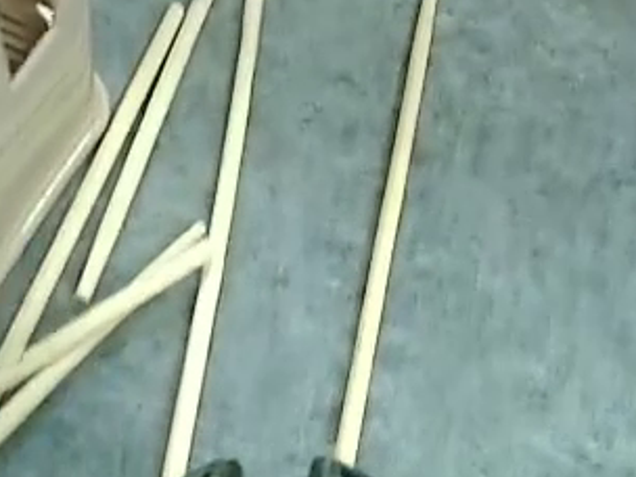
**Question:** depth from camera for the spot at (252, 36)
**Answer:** 31.4 cm

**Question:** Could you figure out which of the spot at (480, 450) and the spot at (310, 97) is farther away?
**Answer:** the spot at (310, 97)

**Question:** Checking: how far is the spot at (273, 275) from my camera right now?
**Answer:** 27.1 cm

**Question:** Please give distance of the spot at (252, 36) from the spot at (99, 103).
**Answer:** 5.7 cm

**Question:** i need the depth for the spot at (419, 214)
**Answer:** 28.9 cm

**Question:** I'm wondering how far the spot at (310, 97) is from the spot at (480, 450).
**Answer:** 12.5 cm

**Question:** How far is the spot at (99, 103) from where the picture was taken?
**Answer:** 28.9 cm

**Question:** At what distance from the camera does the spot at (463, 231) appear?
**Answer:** 28.8 cm

